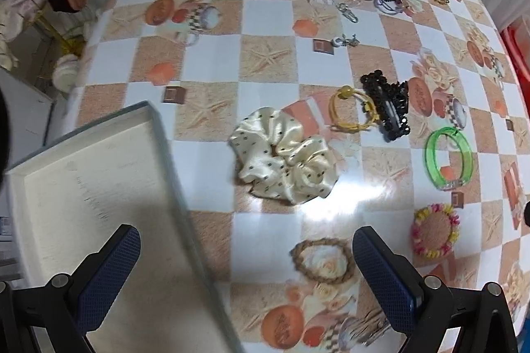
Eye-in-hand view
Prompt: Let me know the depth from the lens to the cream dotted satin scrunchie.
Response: 21.2 centimeters.

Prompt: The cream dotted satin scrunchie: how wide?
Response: 7.1 centimeters.

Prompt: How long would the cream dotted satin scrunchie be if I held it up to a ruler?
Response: 10.3 centimeters.

